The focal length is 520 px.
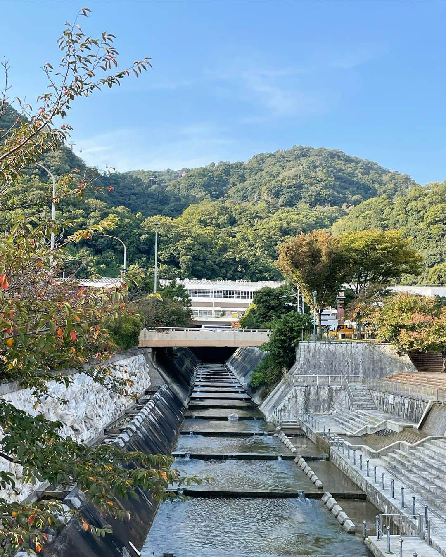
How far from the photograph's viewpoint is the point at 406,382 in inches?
1350

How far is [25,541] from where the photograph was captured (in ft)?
18.1

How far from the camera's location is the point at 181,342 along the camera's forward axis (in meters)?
43.2

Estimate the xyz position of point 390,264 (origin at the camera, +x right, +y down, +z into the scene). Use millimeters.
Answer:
(15566, -1344, 48344)

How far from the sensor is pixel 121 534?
1477 centimetres

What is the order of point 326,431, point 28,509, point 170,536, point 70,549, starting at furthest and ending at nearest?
point 326,431
point 170,536
point 70,549
point 28,509

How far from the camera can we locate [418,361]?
39.0 meters

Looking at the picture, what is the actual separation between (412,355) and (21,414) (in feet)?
121

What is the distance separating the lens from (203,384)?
56781 millimetres

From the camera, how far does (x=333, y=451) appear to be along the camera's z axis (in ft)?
87.1

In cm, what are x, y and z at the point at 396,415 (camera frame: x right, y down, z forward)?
(1070, 847, 3203)

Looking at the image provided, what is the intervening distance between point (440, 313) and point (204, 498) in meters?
24.9

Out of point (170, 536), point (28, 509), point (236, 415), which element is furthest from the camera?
point (236, 415)

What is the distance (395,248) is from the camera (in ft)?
156

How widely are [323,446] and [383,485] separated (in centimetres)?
863

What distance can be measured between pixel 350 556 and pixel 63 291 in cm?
1317

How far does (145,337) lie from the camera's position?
43.6 metres

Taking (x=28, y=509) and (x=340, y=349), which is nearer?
(x=28, y=509)

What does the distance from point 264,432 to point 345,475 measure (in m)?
9.59

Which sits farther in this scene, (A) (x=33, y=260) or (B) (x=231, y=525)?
(B) (x=231, y=525)

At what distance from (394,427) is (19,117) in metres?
27.0

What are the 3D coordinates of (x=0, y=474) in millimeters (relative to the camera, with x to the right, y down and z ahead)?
(-2439, 2147, 5703)
